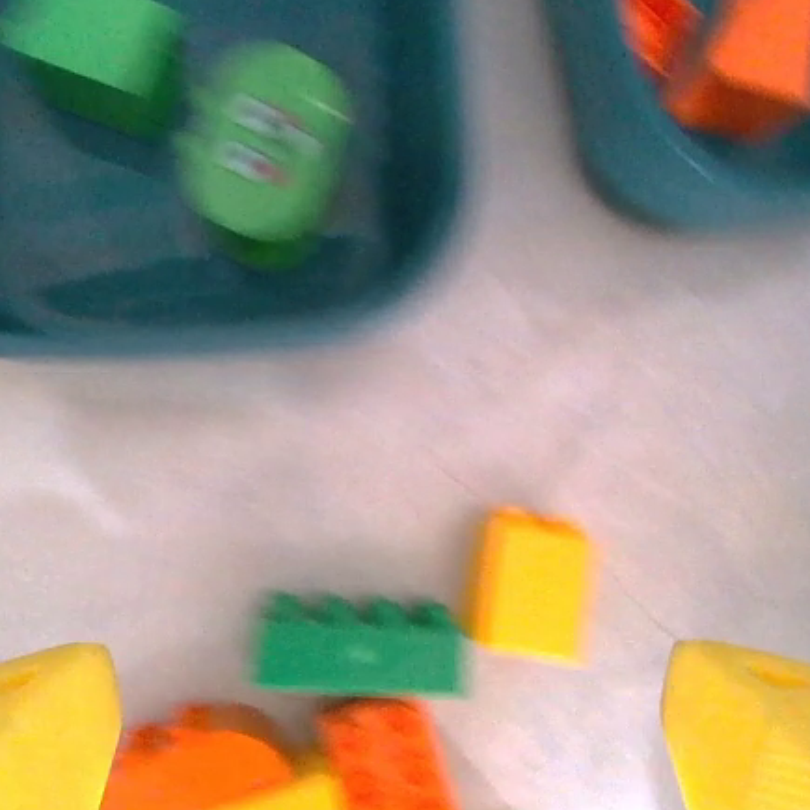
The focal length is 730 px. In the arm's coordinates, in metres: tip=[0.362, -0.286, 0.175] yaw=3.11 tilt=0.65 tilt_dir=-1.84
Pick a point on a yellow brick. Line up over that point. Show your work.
Yellow brick: pixel (529, 585)
Going straight down, the gripper lands at: (303, 592)
Offset right in the image ≈ 0.066 m
Offset up in the image ≈ 0.003 m
Image right, in the arm's axes = (cos(yaw), sin(yaw)) = (cos(3.11), sin(3.11)) = (-1.000, 0.032)
Image up, in the arm's axes = (-sin(yaw), cos(yaw)) = (-0.032, -1.000)
Move = offset right × image right + offset up × image up = 0.066 × (-1.000, 0.032) + 0.003 × (-0.032, -1.000) = (-0.066, -0.001) m
New position = tip + move = (0.362, -0.286) + (-0.066, -0.001) = (0.296, -0.287) m
Distance to move = √((-0.066)² + (-0.001)²) = 0.066 m
Already lined up (within 0.02 m)? 0.066 ≥ 0.02, so no
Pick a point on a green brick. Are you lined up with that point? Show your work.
Green brick: pixel (92, 40)
Going straight down, the gripper lands at: (303, 592)
Offset right in the image ≈ -0.069 m
Offset up in the image ≈ 0.165 m
Image right, in the arm's axes = (cos(yaw), sin(yaw)) = (cos(3.11), sin(3.11)) = (-1.000, 0.032)
Image up, in the arm's axes = (-sin(yaw), cos(yaw)) = (-0.032, -1.000)
Move = offset right × image right + offset up × image up = -0.069 × (-1.000, 0.032) + 0.165 × (-0.032, -1.000) = (0.064, -0.167) m
New position = tip + move = (0.362, -0.286) + (0.064, -0.167) = (0.426, -0.453) m
Distance to move = √(0.064² + (-0.167)²) = 0.179 m
Lined up (within 0.02 m)? 0.179 ≥ 0.02, so no
